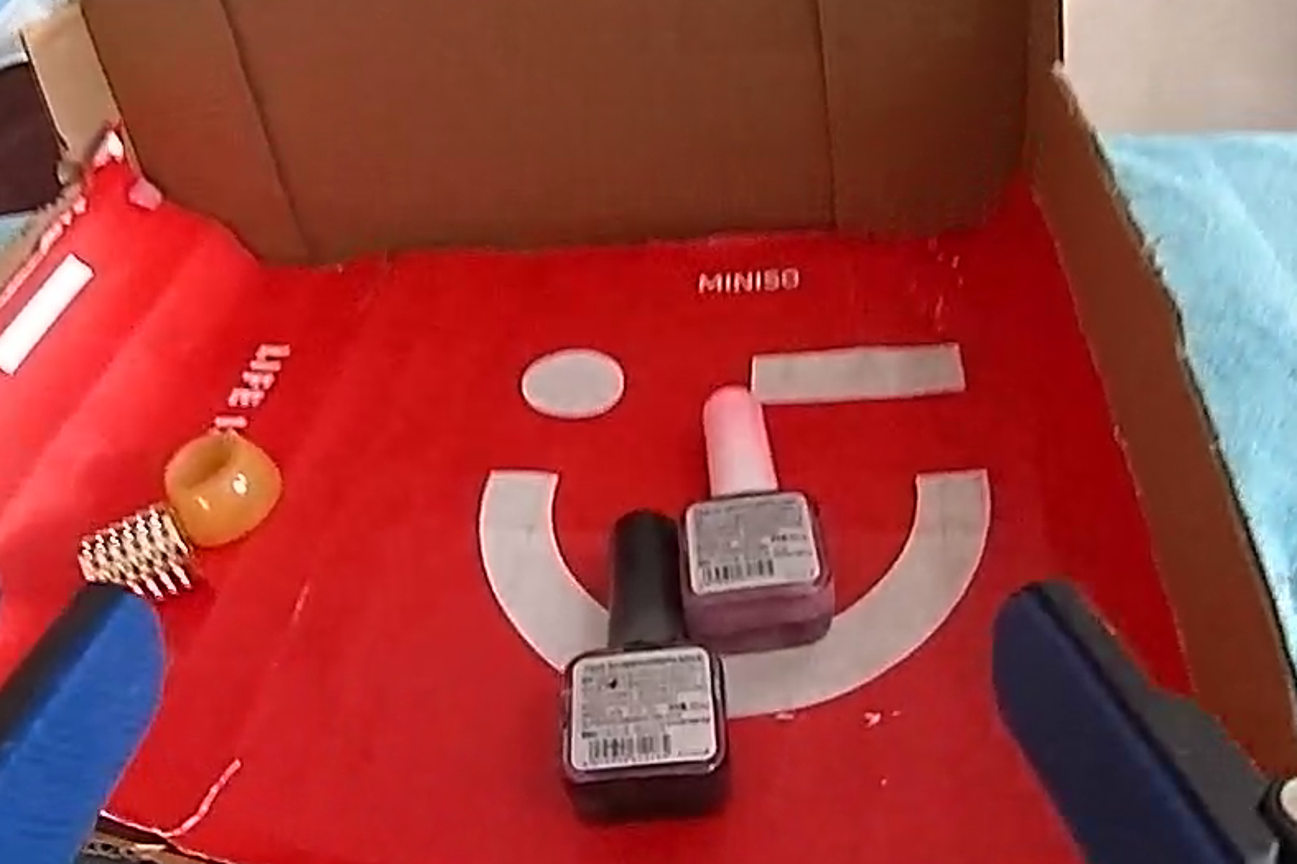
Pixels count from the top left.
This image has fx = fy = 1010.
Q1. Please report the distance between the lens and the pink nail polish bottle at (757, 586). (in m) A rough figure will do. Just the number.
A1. 0.22

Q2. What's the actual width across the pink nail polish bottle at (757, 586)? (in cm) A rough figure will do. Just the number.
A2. 3

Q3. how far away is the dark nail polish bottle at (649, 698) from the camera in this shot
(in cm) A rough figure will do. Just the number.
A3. 20

